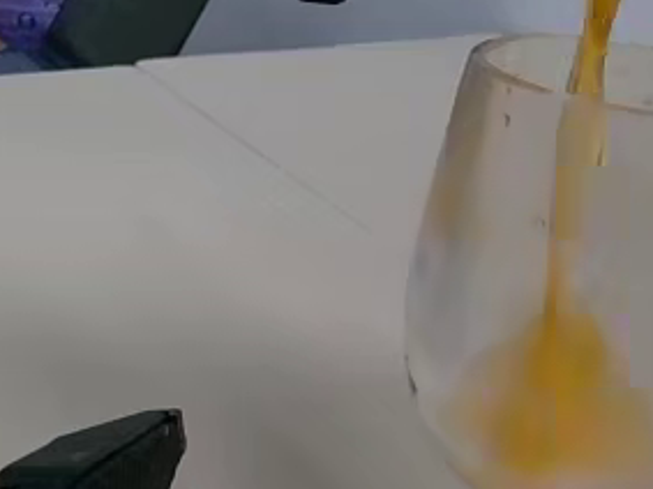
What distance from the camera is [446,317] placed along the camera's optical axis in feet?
0.57

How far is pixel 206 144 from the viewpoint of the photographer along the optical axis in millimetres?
626

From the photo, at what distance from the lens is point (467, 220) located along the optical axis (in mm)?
164

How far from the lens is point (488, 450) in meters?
0.17

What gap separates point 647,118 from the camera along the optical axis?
141 millimetres

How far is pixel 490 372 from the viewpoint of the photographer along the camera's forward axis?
0.550 feet

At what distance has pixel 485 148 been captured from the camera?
0.16 meters

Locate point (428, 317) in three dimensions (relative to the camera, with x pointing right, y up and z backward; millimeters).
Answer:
(20, -14, -178)

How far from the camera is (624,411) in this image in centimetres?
16.2

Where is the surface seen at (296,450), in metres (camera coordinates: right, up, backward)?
(-0.011, -0.077, -0.335)

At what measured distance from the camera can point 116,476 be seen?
0.08 metres
